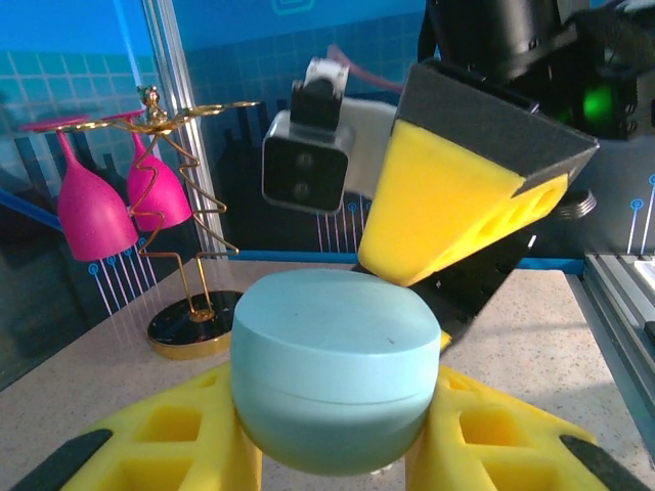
the depth at the charging case at <333, 384>? (Unit: metres)
Answer:
0.059
Roughly how far is the charging case at <333, 384> from pixel <158, 195> in the actual scene? (Unit: metres)
Answer:
0.582
camera to pixel <229, 215> distance pls
(Unit: metres)
Answer:
0.873
What's the distance from my viewpoint to pixel <478, 391>? (Unit: metres)
Answer:
0.074
How far does the camera sit from pixel <219, 293>? (Unit: metres)
Answer:
0.646
distance camera pixel <427, 293>
(Unit: metres)
Answer:
0.197
